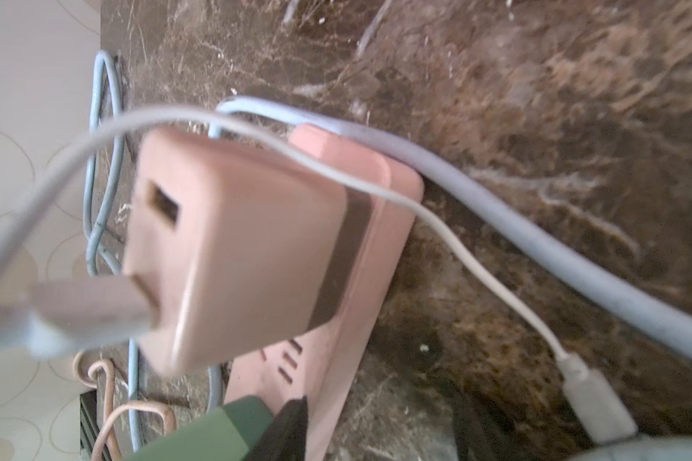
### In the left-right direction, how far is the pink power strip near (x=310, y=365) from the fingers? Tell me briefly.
Just about 2.4 centimetres left.

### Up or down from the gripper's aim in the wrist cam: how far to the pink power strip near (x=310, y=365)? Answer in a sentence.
Move 0.9 centimetres up.

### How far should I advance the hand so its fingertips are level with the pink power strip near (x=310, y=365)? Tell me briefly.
The pink power strip near (x=310, y=365): 0.9 centimetres.

